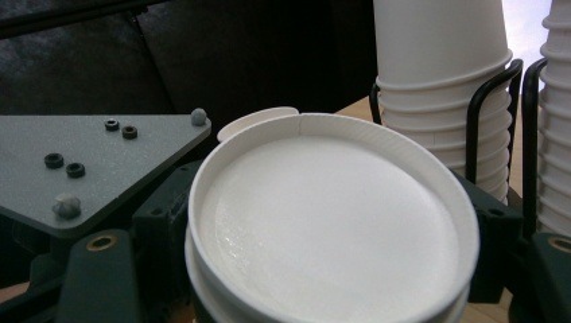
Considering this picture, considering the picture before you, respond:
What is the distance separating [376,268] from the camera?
62 mm

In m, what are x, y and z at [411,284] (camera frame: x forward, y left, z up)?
(0.059, -0.026, -0.025)

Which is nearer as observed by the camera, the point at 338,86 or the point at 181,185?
the point at 181,185

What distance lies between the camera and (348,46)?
1.331 m

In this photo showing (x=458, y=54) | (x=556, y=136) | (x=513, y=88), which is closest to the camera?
(x=556, y=136)

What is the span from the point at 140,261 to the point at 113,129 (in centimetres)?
5.3

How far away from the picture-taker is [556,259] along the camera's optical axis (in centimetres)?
5.8

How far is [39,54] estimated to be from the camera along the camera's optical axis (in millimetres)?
892

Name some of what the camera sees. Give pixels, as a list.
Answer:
- cup [330, 222]

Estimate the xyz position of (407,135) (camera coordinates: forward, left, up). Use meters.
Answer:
(0.213, -0.089, 0.019)

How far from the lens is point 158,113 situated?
112.0 centimetres

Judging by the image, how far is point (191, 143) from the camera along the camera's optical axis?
10.3cm

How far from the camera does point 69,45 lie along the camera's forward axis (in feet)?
3.023

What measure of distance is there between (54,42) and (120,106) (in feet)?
0.847

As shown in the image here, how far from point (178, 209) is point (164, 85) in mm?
1156

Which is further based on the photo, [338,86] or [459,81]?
[338,86]

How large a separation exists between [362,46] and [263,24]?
1.580ft

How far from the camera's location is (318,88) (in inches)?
55.80
